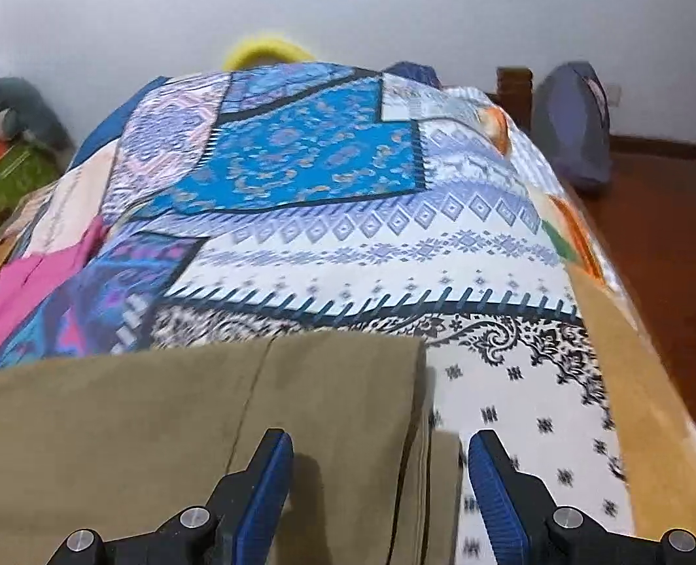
[INFO] distant one of point column 469, row 91, point column 445, row 12: point column 445, row 12
[INFO] measured depth of point column 670, row 472: 12.8 cm
[INFO] point column 330, row 308 / point column 445, row 12 distance: 130.3 cm
[INFO] deeper of point column 250, row 233 and point column 330, row 308: point column 250, row 233
[INFO] more remote of point column 551, row 107 and point column 399, row 161: point column 551, row 107
